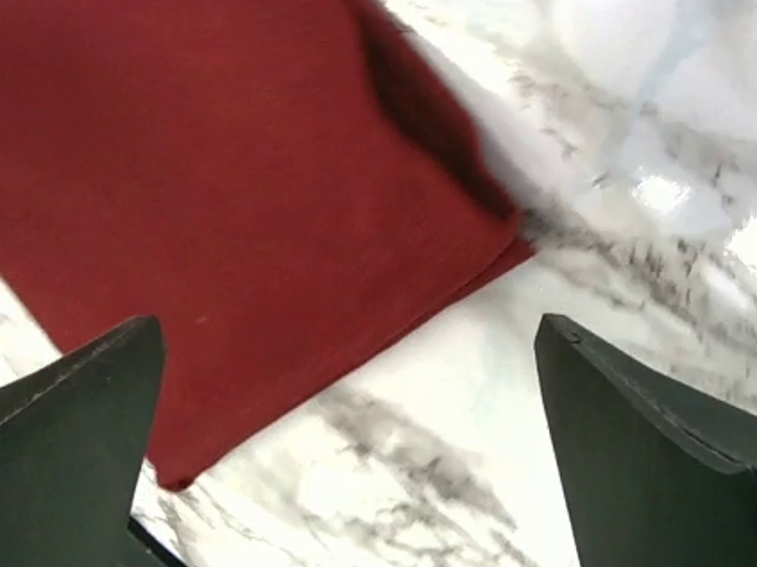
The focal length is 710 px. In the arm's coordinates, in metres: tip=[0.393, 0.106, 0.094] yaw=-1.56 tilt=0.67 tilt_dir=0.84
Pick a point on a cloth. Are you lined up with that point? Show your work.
Cloth: at (178, 124)
Going straight down, the gripper lands at: (487, 208)
Gap right in the image ≈ -0.121 m
Gap up in the image ≈ 0.010 m
Image right, in the arm's axes = (cos(yaw), sin(yaw)) = (cos(-1.56), sin(-1.56)) = (0.011, -1.000)
Image up, in the arm's axes = (-sin(yaw), cos(yaw)) = (1.000, 0.011)
Move = gap right × image right + gap up × image up = -0.121 × (0.011, -1.000) + 0.010 × (1.000, 0.011) = (0.009, 0.121) m
Target = tip + move = (0.393, 0.106) + (0.009, 0.121) = (0.402, 0.227) m
Length of the move = √(0.009² + 0.121²) = 0.121 m
Lined up (within 0.02 m)? 0.121 ≥ 0.02, so no
